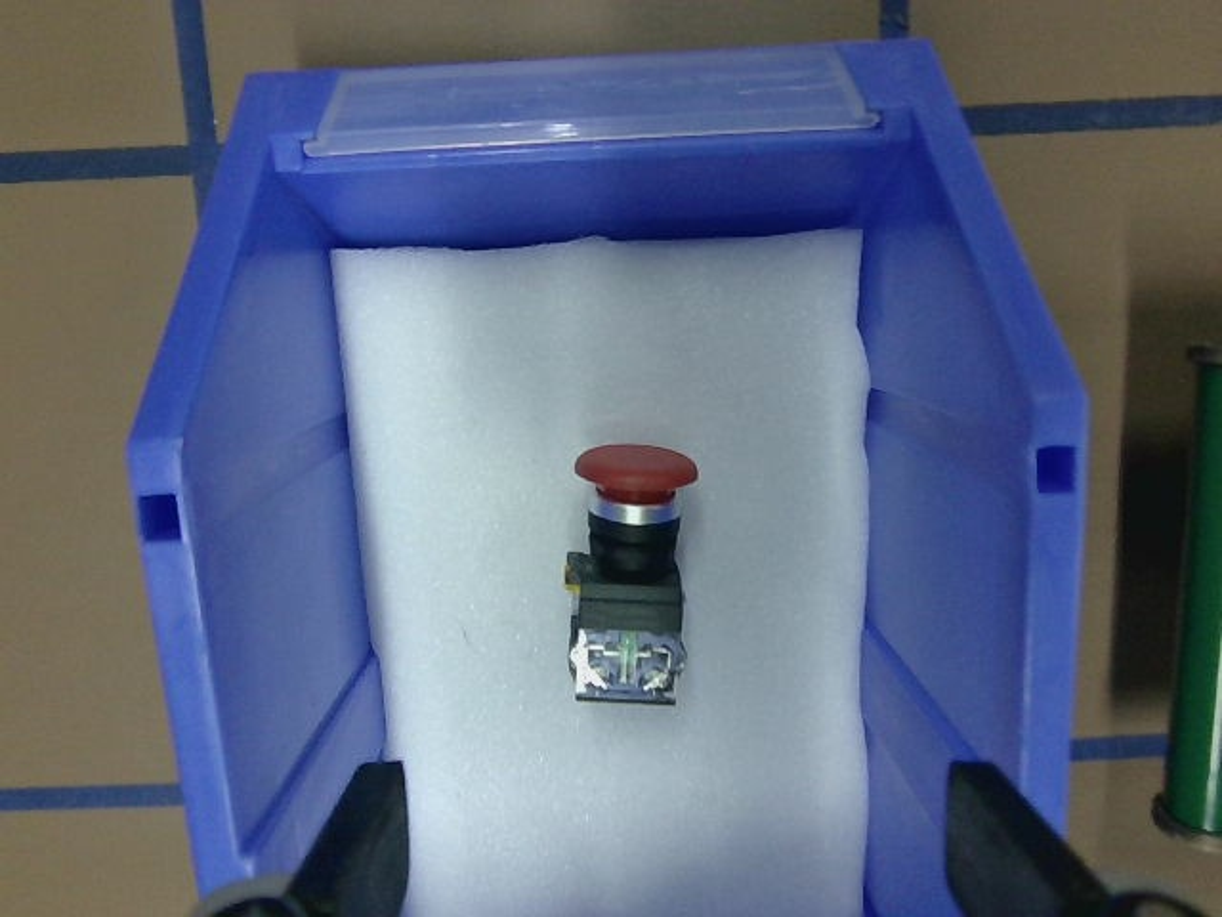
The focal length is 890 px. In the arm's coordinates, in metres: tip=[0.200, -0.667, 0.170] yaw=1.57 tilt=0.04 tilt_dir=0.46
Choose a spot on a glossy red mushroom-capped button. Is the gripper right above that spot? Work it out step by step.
Glossy red mushroom-capped button: pixel (642, 476)
Going straight down, the gripper lands at: (652, 593)
Offset right in the image: about -0.003 m
Offset up in the image: about 0.037 m
Image right, in the arm's axes = (cos(yaw), sin(yaw)) = (cos(1.57), sin(1.57)) = (0.001, 1.000)
Image up, in the arm's axes = (-sin(yaw), cos(yaw)) = (-1.000, 0.001)
Move = offset right * image right + offset up * image up = -0.003 * (0.001, 1.000) + 0.037 * (-1.000, 0.001) = (-0.037, -0.003) m
Goal = tip + move = (0.200, -0.667) + (-0.037, -0.003) = (0.163, -0.670) m
Distance to move = sqrt((-0.037)^2 + (-0.003)^2) = 0.037 m
Lined up (within 0.02 m)? 0.037 >= 0.02, so no
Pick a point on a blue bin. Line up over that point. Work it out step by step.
Blue bin: pixel (634, 148)
Going straight down, the gripper lands at: (652, 593)
Offset right in the image: about -0.003 m
Offset up in the image: about 0.130 m
Image right, in the arm's axes = (cos(yaw), sin(yaw)) = (cos(1.57), sin(1.57)) = (0.001, 1.000)
Image up, in the arm's axes = (-sin(yaw), cos(yaw)) = (-1.000, 0.001)
Move = offset right * image right + offset up * image up = -0.003 * (0.001, 1.000) + 0.130 * (-1.000, 0.001) = (-0.130, -0.003) m
Goal = tip + move = (0.200, -0.667) + (-0.130, -0.003) = (0.070, -0.670) m
Distance to move = sqrt((-0.130)^2 + (-0.003)^2) = 0.130 m
Already lined up (within 0.02 m)? 0.130 >= 0.02, so no
